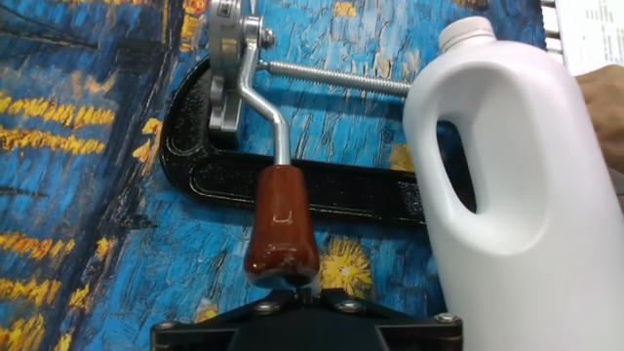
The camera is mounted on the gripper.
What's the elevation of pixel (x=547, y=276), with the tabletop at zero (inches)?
Measured up from the tabletop, pixel (x=547, y=276) is at 4.0 inches.
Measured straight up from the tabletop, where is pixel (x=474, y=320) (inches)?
Pixel (x=474, y=320) is 2.8 inches above the tabletop.
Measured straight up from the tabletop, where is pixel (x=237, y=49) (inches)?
Measured up from the tabletop, pixel (x=237, y=49) is at 2.9 inches.
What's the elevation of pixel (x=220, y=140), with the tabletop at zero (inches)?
Measured up from the tabletop, pixel (x=220, y=140) is at 0.7 inches.
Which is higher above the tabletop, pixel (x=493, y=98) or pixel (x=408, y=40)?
The one that's higher is pixel (x=493, y=98).
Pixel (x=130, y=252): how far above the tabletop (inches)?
Pixel (x=130, y=252) is 0.0 inches above the tabletop.
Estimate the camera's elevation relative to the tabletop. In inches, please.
The camera is 14.2 inches above the tabletop.
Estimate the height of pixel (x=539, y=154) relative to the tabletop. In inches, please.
Pixel (x=539, y=154) is 4.2 inches above the tabletop.
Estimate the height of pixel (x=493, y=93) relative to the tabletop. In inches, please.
Measured up from the tabletop, pixel (x=493, y=93) is at 3.9 inches.
